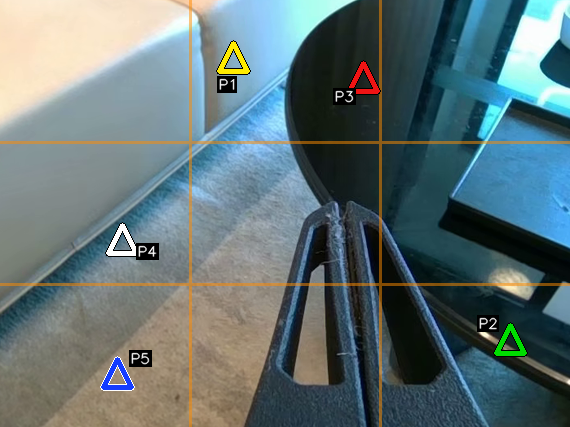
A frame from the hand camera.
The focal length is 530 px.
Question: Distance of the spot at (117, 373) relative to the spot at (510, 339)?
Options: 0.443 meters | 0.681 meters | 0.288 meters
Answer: 0.681 meters

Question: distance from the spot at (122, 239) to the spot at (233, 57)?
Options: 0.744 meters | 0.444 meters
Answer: 0.444 meters

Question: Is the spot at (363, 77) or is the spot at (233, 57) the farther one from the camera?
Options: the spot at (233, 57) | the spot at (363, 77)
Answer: the spot at (233, 57)

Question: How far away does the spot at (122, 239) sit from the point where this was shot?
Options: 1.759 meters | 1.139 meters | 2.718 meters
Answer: 1.139 meters

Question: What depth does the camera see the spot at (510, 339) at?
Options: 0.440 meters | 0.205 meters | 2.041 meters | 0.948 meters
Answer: 0.440 meters

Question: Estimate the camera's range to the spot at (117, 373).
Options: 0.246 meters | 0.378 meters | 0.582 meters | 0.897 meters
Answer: 0.897 meters

